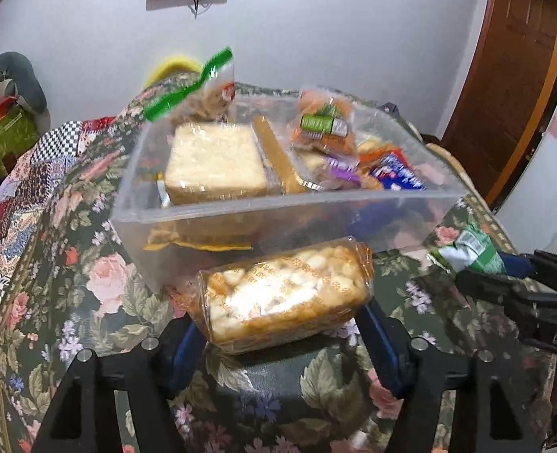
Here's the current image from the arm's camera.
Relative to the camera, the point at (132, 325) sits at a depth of 13.4 cm.
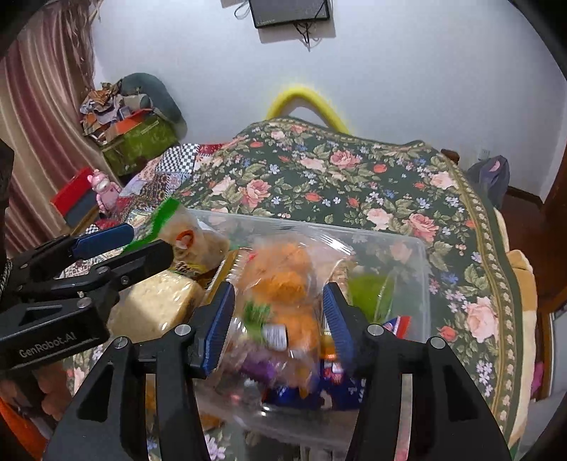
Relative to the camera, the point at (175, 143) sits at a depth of 148.8 cm.
